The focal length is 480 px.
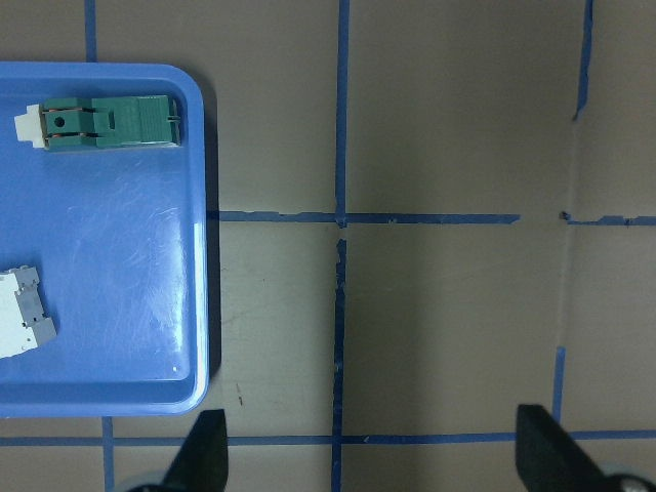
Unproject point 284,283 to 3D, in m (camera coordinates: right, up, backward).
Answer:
(-0.047, -0.036, -0.487)

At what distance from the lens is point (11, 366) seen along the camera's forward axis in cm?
47.9

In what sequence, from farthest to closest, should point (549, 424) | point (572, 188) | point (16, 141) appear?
point (572, 188) > point (16, 141) > point (549, 424)

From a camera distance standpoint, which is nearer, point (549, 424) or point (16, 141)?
point (549, 424)

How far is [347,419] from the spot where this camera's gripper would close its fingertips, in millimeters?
370

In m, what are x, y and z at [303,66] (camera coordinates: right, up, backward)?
(-0.026, 0.177, -0.463)

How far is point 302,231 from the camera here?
482 millimetres

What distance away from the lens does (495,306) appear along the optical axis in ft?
1.649

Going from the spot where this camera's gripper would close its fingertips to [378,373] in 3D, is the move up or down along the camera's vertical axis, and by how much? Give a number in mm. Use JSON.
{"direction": "down", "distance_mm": 76}

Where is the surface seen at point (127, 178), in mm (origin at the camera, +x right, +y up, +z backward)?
(-198, 68, -464)

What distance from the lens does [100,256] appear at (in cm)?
47.2

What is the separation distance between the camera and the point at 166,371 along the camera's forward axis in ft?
1.604

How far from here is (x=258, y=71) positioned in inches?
18.15

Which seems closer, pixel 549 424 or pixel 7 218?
pixel 549 424

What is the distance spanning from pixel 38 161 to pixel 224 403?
30.3 centimetres

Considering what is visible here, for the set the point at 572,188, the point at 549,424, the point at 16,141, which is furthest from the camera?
the point at 572,188

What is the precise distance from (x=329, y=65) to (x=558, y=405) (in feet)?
1.426

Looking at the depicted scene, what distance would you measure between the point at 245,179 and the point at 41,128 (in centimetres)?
18.2

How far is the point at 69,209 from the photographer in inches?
18.31

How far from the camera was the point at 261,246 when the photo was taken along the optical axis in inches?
18.93

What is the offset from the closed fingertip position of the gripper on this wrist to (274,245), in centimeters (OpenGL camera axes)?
(-7.0, 6.0, -32.1)

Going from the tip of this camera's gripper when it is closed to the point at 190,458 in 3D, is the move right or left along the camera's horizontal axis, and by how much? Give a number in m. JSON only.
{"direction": "left", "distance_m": 0.047}

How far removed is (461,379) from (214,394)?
262 millimetres

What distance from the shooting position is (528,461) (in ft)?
0.449

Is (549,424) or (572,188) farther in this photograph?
(572,188)

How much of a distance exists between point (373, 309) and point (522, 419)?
35.4 centimetres

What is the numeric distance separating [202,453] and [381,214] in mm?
383
